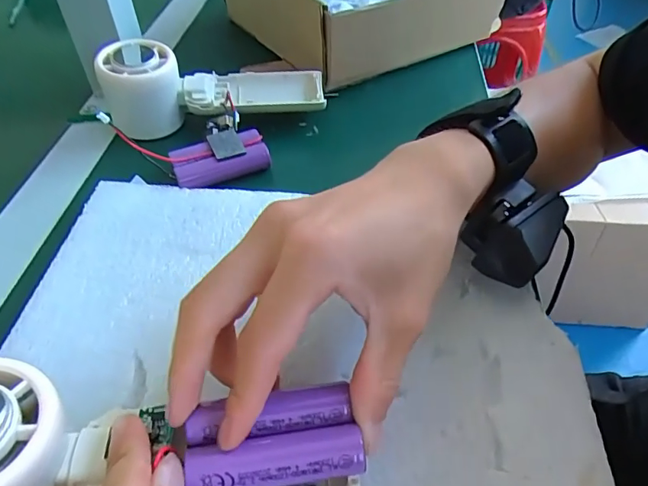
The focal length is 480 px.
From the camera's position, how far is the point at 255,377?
0.17 m

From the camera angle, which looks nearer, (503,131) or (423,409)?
(423,409)

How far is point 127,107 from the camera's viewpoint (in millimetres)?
352

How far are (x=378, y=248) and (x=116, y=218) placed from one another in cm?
19.3

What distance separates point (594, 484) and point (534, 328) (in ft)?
0.24

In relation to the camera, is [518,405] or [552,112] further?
[552,112]

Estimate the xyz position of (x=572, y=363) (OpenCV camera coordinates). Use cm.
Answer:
(11.9, 5.7, 22.9)

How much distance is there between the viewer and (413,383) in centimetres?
22.5

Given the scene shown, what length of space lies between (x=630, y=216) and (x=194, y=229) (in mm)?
910

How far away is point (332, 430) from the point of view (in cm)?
18.5

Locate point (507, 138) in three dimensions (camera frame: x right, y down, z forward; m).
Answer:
(0.091, -0.052, 0.239)

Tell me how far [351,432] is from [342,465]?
0.040ft

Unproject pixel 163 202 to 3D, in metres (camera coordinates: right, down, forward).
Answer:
(-0.103, -0.026, 0.307)

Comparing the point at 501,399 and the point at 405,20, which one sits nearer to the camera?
the point at 501,399

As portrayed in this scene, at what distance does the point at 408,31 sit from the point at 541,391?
1.129ft

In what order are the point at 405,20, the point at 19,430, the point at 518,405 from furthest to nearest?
the point at 405,20
the point at 518,405
the point at 19,430

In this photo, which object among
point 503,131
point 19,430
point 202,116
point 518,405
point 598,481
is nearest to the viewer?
point 19,430

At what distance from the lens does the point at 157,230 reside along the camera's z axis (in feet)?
0.95

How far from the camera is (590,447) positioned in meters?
0.20

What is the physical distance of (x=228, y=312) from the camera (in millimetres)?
176

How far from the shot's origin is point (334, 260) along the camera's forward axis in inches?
6.50

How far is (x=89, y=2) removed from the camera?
1.179ft

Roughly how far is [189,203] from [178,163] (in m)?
0.03
